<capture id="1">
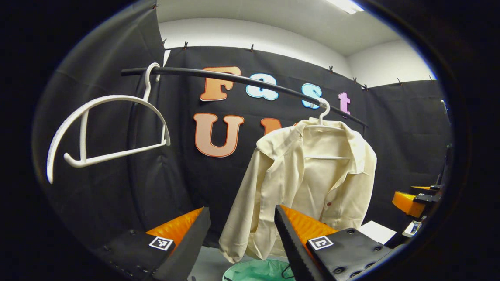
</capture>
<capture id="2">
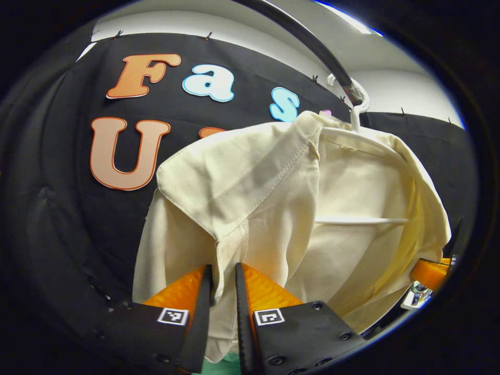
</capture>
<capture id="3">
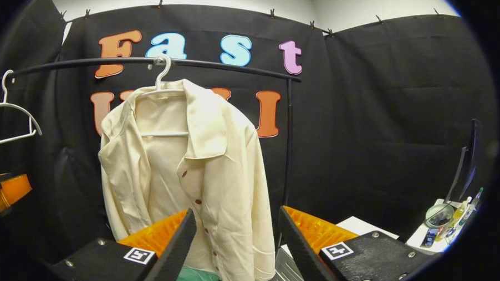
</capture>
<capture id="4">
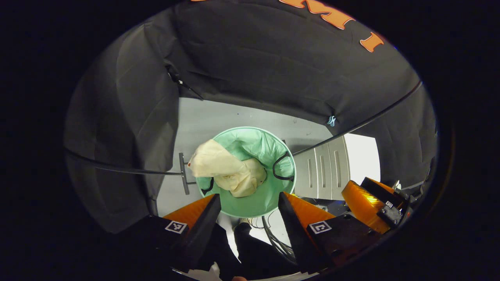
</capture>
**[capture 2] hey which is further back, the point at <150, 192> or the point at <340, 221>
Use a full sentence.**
As for the point at <150, 192> and the point at <340, 221>, the farther away is the point at <150, 192>.

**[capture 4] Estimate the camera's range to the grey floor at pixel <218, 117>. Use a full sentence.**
By my estimate, the grey floor at pixel <218, 117> is 43.0 inches from the camera.

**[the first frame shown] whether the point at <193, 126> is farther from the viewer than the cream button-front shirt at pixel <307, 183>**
Yes

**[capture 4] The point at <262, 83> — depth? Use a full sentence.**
Along the camera's viewing axis, the point at <262, 83> is 31.4 inches out.

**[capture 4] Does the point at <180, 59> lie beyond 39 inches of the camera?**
No

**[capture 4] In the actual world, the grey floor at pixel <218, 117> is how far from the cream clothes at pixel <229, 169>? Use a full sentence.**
The distance of the grey floor at pixel <218, 117> from the cream clothes at pixel <229, 169> is about 27.0 inches.

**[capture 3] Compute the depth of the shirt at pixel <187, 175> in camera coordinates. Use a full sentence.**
By my estimate, the shirt at pixel <187, 175> is 13.2 inches from the camera.

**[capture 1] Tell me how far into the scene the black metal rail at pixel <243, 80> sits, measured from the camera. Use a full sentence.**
The black metal rail at pixel <243, 80> lies at roughly 11.1 inches from the camera.

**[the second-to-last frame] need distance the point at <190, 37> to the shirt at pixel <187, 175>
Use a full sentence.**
The 3D distance between the point at <190, 37> and the shirt at pixel <187, 175> comes to 37.5 inches.

